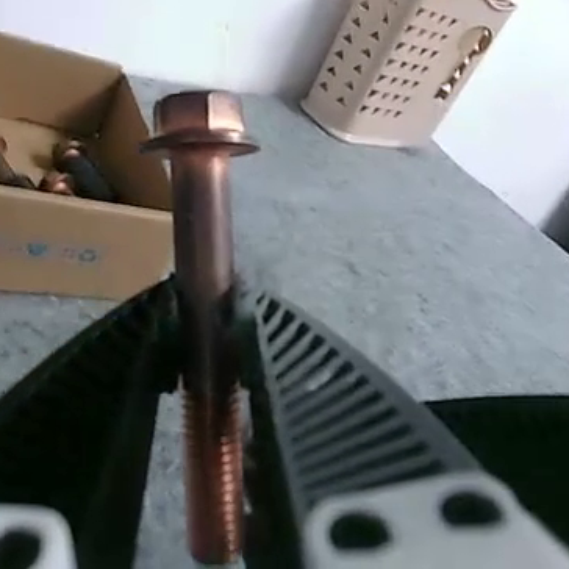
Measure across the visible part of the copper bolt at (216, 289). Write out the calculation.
Actual size ≈ 7.0 cm
Endpoints: (194, 92), (242, 506)
Size in the image = √((242 - 194)² + (506 - 92)²) = 417 px
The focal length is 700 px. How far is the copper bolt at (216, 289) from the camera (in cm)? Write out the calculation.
Distance = focal length × actual size / size in the image = 700 × 7.0 / 417 = 11.8 cm
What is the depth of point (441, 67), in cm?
64.1
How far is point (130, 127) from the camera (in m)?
0.39
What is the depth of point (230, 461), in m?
0.12
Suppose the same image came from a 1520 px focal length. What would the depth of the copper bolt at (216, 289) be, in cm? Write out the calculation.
Distance = focal length × actual size / size in the image = 1520 × 7.0 / 417 = 25.5 cm
